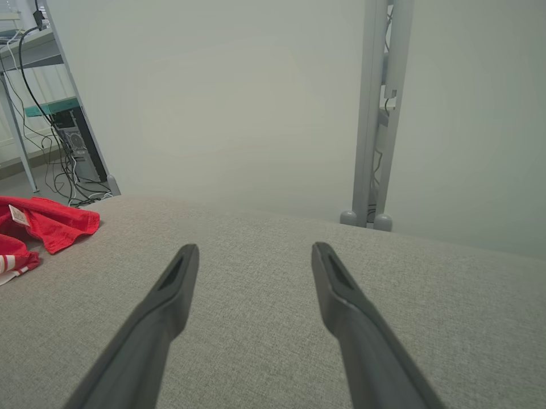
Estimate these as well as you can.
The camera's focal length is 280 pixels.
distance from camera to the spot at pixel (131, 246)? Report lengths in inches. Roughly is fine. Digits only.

15

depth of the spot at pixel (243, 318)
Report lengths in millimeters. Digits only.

247

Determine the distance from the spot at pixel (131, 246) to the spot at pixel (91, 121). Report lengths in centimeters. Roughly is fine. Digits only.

88

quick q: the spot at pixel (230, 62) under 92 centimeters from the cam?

yes

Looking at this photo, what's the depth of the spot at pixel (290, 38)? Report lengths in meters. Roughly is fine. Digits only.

0.58

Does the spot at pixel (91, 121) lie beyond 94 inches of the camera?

no

